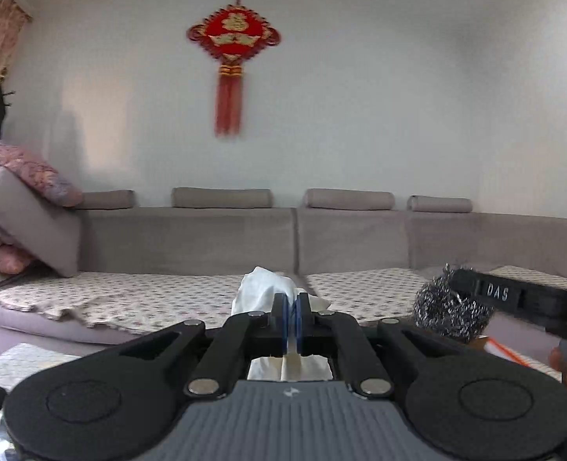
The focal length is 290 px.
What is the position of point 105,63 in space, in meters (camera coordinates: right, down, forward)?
(-0.995, -0.925, 1.201)

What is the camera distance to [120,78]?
1.24m

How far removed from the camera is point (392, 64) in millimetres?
1503

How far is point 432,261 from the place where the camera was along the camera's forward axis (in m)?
1.51

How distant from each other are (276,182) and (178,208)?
498mm

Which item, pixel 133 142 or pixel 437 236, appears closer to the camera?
pixel 133 142

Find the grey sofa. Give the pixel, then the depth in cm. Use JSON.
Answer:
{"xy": [187, 234], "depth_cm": 130.8}

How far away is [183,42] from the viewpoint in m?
1.28

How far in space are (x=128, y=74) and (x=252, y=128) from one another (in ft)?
2.54

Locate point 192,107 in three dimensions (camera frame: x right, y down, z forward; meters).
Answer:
(-0.466, -0.619, 1.338)

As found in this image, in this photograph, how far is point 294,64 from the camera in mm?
1413

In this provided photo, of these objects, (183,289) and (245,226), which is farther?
(245,226)

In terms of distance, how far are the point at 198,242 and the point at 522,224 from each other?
64.30 inches

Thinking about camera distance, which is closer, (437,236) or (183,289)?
(183,289)

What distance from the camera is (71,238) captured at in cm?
105.8

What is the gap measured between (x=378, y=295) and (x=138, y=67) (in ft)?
5.19

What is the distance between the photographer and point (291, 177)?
1.46m

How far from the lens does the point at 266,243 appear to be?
1.37m

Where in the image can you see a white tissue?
(264, 291)
